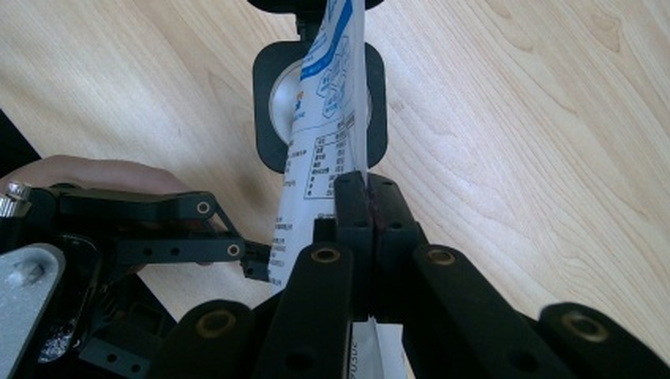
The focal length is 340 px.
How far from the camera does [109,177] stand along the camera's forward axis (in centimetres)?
15.7

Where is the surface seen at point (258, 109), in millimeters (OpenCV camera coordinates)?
(-40, -44, 186)

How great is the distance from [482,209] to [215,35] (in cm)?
25.6

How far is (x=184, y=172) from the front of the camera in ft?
0.87

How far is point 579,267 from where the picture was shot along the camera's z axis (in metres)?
0.29

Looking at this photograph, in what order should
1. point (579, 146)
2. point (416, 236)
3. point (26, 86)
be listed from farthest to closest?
point (579, 146), point (26, 86), point (416, 236)

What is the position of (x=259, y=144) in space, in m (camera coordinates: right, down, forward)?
(-0.039, -0.025, 0.187)

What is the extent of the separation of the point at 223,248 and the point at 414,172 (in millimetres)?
176

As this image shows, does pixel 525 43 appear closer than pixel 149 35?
No

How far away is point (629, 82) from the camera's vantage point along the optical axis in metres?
0.29

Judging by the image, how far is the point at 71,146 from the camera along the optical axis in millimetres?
257

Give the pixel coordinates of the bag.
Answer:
(327, 95)

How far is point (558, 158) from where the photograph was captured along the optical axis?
11.27 inches

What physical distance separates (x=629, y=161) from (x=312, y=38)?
293 mm

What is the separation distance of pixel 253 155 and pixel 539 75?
0.805ft

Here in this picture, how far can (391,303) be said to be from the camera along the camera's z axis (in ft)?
0.27

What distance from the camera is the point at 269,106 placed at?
18.7 cm

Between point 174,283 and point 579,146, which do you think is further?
point 579,146
